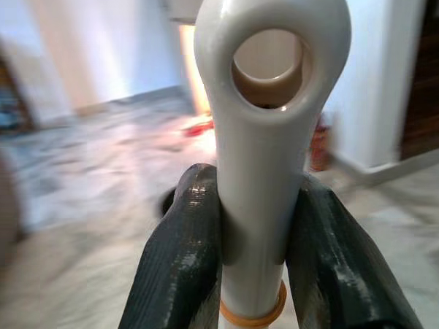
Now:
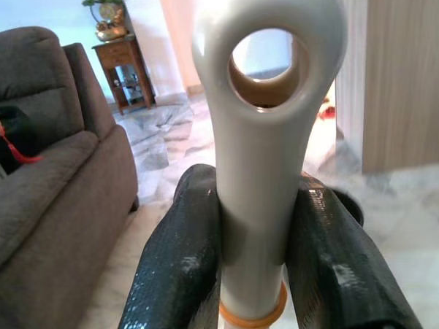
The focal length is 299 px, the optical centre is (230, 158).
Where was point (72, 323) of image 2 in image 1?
out of view
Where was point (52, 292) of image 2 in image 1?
out of view
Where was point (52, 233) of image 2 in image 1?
out of view
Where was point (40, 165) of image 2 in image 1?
out of view
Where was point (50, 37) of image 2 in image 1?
out of view
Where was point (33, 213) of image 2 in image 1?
out of view
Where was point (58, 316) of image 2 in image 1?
out of view
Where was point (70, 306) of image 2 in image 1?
out of view
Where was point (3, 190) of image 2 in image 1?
out of view
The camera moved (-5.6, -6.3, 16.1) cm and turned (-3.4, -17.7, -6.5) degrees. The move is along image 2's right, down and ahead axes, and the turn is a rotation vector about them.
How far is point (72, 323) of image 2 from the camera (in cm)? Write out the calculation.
Match in image 1: out of view, so can't triangulate
Depth ≈ 89.4 cm
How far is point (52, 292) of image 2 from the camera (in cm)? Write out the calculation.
Match in image 1: out of view, so can't triangulate
Depth ≈ 84.0 cm
